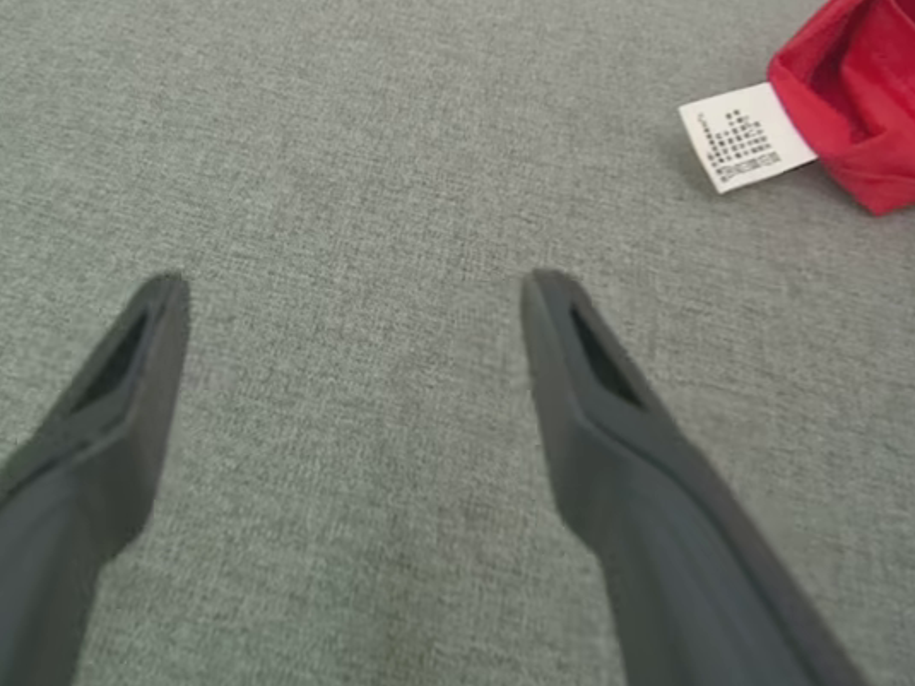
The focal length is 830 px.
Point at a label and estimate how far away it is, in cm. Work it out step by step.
Position in the image: (744, 134)
Edges: (731, 91), (764, 179)
Span in pixels = sqrt((764 - 731)^2 + (179 - 91)^2) = 94 px
Actual span ≈ 2.5 cm
Distance = focal length * actual span / span in pixels = 830 * 2.5 / 94 = 22.1 cm
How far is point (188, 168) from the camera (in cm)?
20.2
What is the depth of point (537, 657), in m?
0.143
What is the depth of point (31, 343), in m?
0.168
